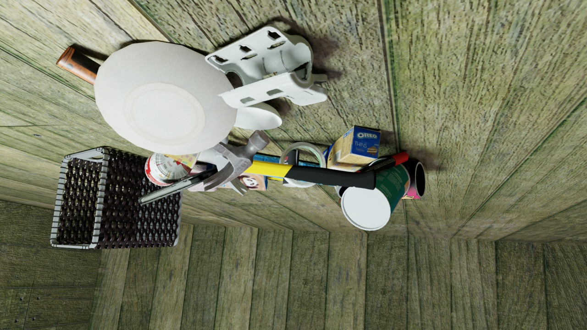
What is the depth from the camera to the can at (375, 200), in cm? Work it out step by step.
Edges: (342, 212), (409, 179)
Real size parallel to the image plane: about 15.4 cm
Size in pixels = sqrt((409 - 342)^2 + (212 - 179)^2) = 75 px
Focal length: about 420 px
Depth = focal length * real size / size in pixels = 420 * 15.4 / 75 = 86.2 cm
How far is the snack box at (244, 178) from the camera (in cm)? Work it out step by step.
Edges: (206, 169), (267, 182)
Real size parallel to the image plane: about 16.4 cm
Size in pixels = sqrt((267 - 206)^2 + (182 - 169)^2) = 62 px
Depth = focal length * real size / size in pixels = 420 * 16.4 / 62 = 111.1 cm
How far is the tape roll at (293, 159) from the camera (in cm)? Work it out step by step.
Edges: (279, 163), (326, 163)
Real size parallel to the image plane: about 9.6 cm
Size in pixels = 326 - 279 = 47 px
Depth = focal length * real size / size in pixels = 420 * 9.6 / 47 = 85.8 cm
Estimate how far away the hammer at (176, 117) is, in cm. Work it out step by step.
Edges: (66, 50), (246, 191)
Real size parallel to the image plane: about 34.2 cm
Size in pixels = sqrt((246 - 66)^2 + (191 - 50)^2) = 229 px
Depth = focal length * real size / size in pixels = 420 * 34.2 / 229 = 62.7 cm
